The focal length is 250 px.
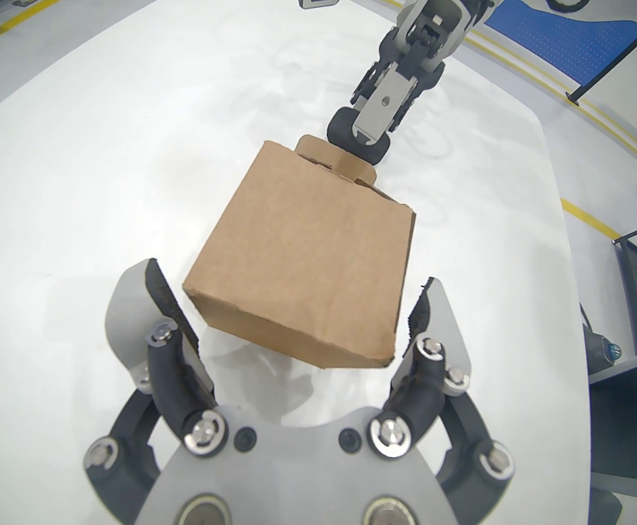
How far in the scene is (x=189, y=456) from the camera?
5.2 centimetres

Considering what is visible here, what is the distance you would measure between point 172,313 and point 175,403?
3.3 cm

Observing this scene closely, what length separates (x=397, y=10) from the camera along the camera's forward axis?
204.6 cm

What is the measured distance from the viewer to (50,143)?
0.515 ft

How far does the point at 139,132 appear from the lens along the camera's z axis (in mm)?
184

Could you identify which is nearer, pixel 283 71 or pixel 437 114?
pixel 283 71

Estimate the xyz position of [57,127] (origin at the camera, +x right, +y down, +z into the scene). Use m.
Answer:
(-0.202, -0.106, 0.163)

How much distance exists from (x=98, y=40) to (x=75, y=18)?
1.686m

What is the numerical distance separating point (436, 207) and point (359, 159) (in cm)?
9.7

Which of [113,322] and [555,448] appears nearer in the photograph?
[113,322]

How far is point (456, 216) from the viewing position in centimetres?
26.2

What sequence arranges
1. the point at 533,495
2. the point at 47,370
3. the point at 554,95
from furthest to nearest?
the point at 554,95, the point at 533,495, the point at 47,370

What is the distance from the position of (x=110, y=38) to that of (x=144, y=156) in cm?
16.9

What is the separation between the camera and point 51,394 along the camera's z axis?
10.5cm

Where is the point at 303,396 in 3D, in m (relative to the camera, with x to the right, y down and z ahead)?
(-0.009, 0.082, 0.147)

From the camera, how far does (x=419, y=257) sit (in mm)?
223

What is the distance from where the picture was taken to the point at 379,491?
4.9 cm
